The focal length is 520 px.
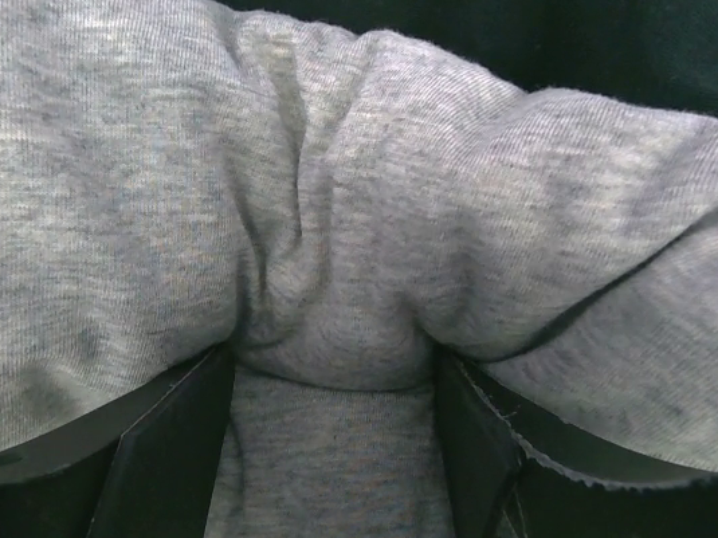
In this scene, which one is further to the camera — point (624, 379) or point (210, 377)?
point (210, 377)

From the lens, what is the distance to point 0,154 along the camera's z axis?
97 millimetres

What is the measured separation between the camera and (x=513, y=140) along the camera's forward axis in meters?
0.096

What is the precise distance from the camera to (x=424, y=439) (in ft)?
0.432

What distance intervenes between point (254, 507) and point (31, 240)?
76mm

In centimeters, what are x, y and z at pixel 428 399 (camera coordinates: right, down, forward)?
(1.8, 3.4, 13.8)

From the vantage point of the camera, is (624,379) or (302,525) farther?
(302,525)

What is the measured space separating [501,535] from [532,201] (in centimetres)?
5.6

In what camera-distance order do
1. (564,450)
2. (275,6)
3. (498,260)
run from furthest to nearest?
1. (275,6)
2. (498,260)
3. (564,450)

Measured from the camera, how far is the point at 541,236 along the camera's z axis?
0.312ft

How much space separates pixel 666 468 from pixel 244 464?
91 millimetres

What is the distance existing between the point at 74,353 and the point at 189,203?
38 mm

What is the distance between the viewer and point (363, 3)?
6.59 inches

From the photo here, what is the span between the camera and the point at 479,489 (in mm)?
93

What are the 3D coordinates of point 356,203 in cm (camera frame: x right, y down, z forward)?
(-0.1, -1.4, 10.9)

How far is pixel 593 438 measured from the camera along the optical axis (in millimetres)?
83

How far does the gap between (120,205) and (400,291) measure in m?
0.060

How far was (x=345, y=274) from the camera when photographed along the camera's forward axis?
0.114 meters

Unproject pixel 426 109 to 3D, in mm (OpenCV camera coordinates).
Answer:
(13, -32, 103)

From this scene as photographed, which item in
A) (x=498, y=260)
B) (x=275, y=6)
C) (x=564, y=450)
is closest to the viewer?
(x=564, y=450)

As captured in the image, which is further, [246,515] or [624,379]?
[246,515]

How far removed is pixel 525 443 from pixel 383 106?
0.068 m

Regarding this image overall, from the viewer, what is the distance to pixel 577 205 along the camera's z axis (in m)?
0.093
